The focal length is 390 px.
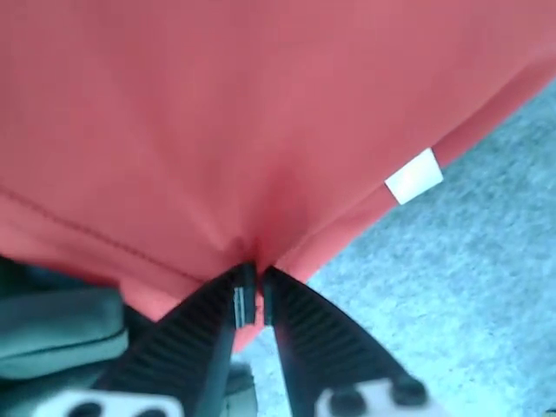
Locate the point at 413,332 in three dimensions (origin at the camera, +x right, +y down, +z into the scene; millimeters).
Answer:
(61, 54, 169)

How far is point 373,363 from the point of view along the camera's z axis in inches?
3.42

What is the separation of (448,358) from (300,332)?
118 mm

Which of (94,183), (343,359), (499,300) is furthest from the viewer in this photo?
(499,300)

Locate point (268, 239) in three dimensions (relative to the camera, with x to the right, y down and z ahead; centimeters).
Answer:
(-0.1, 1.1, 13.4)

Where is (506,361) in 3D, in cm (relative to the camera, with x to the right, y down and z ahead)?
(11.2, 7.4, 18.7)

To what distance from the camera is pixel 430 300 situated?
0.16 meters

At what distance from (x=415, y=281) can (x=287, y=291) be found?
6.8 cm

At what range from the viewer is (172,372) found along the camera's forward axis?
0.09 meters

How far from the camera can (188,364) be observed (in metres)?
0.09

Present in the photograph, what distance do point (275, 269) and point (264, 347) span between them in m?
0.05

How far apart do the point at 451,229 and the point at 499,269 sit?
1.25 inches

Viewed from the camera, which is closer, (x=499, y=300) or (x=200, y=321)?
(x=200, y=321)

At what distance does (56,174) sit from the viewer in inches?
4.71

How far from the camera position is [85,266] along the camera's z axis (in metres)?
0.14

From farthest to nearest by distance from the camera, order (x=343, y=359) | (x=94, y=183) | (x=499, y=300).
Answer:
(x=499, y=300)
(x=94, y=183)
(x=343, y=359)

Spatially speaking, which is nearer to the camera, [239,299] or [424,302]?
[239,299]

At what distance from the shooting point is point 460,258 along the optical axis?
153 mm

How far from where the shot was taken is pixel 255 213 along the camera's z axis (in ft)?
0.43

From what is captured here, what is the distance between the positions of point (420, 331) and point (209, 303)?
4.15 inches

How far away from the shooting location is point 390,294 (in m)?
0.16

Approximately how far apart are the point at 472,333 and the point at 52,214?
175 millimetres

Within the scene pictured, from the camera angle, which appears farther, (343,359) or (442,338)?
(442,338)
